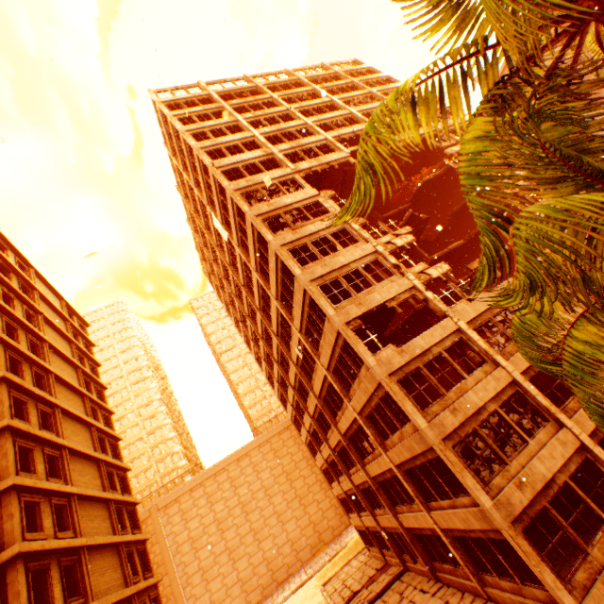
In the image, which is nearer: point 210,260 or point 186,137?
point 186,137

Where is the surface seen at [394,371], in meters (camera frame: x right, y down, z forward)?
(4.01, 2.99, 13.04)

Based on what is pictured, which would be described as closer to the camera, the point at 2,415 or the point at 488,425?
the point at 2,415

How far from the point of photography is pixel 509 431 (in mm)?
17531

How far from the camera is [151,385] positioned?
217ft

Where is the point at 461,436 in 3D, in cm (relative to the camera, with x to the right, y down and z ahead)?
(615, 517, 1160)

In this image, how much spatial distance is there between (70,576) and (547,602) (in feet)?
71.3

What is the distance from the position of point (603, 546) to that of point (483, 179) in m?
13.3

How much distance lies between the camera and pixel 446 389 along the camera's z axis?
28.3 metres

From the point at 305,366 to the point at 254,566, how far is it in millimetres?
38361

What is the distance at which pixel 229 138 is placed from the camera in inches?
939

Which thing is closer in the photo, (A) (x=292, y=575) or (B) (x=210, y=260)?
(B) (x=210, y=260)

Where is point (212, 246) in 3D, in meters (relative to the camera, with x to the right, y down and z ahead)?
(-9.85, -6.10, 33.34)

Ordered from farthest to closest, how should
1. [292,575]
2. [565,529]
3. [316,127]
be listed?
[292,575], [316,127], [565,529]

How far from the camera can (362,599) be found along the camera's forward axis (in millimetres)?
20453

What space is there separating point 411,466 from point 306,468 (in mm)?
41796

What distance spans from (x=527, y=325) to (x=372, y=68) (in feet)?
140

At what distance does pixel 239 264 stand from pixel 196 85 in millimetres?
19386

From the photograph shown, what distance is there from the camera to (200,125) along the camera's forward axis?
2477 cm

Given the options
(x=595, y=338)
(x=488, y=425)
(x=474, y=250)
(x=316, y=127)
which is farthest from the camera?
(x=474, y=250)

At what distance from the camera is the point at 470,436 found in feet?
62.0

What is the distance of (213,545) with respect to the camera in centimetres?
4388

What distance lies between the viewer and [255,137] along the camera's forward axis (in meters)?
24.4
